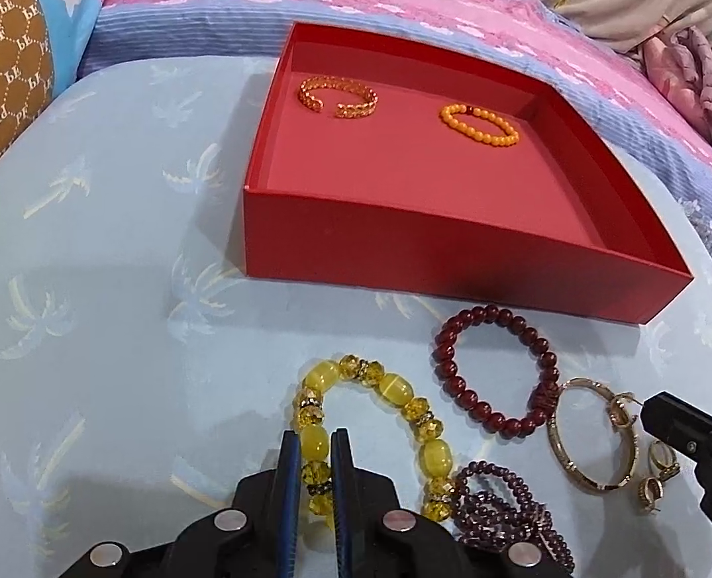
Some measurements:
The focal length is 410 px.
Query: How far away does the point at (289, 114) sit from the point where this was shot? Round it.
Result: 0.27 m or so.
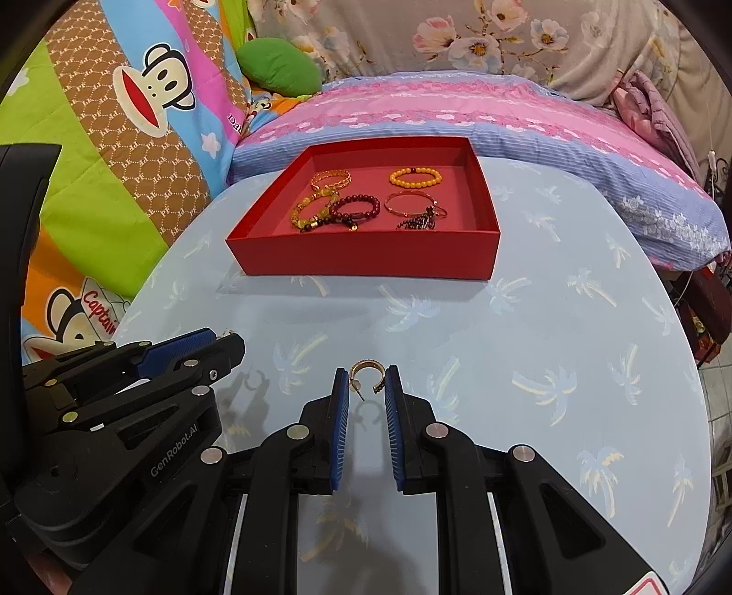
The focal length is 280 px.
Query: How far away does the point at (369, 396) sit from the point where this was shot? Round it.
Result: 0.18 m or so.
